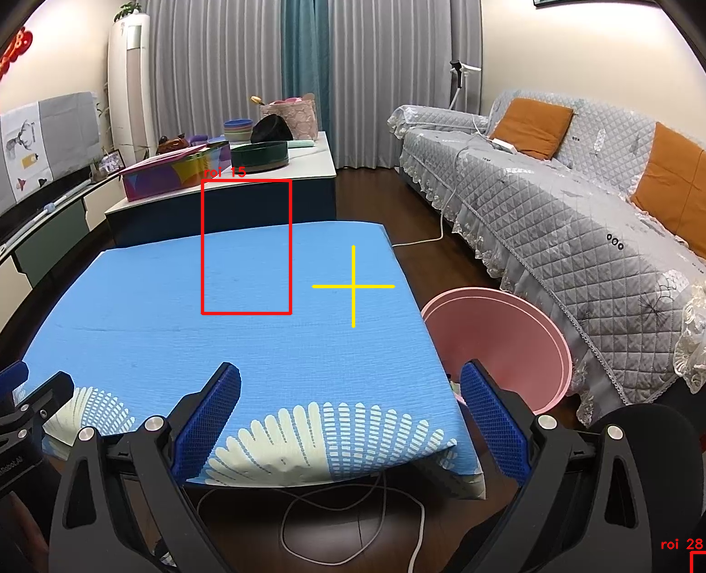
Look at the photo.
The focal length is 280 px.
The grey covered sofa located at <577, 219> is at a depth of 46.0 cm.
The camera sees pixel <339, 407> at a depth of 24.1 cm.
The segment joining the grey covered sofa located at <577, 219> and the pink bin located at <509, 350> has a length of 34.4 cm.
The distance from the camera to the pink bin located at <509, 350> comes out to 44.2 cm.
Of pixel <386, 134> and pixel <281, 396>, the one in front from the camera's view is pixel <281, 396>.
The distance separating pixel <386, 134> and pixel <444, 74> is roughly 81.2 cm.
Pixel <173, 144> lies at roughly 56.2 cm from the camera.
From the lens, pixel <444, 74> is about 181.3 cm away.
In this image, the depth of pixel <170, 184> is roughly 50.6 cm.
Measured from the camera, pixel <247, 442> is 20.5 cm away.
